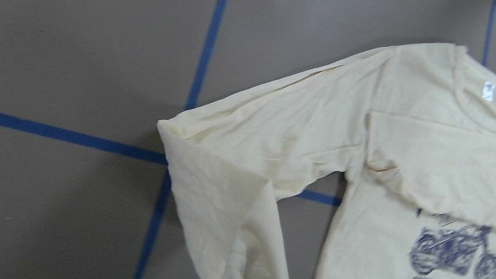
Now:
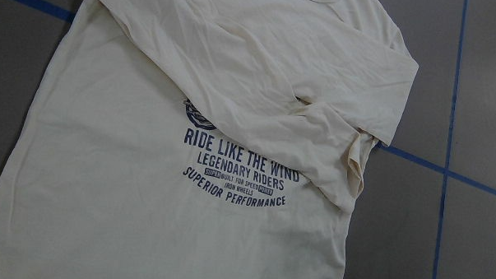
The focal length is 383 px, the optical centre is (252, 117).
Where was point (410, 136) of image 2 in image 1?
out of view
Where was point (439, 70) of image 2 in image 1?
out of view
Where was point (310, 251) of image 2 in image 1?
out of view
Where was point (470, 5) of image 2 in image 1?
out of view
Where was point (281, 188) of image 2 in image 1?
out of view
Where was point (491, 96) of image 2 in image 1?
out of view
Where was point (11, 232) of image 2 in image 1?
out of view
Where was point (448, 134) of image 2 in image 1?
out of view
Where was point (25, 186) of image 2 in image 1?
out of view
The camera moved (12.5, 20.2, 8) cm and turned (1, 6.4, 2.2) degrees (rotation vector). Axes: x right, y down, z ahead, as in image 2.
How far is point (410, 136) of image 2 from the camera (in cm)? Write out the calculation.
Match in image 1: out of view, so can't triangulate
Estimated depth ≈ 60.0 cm
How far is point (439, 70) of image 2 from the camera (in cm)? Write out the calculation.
Match in image 1: out of view, so can't triangulate
Estimated depth ≈ 65.6 cm
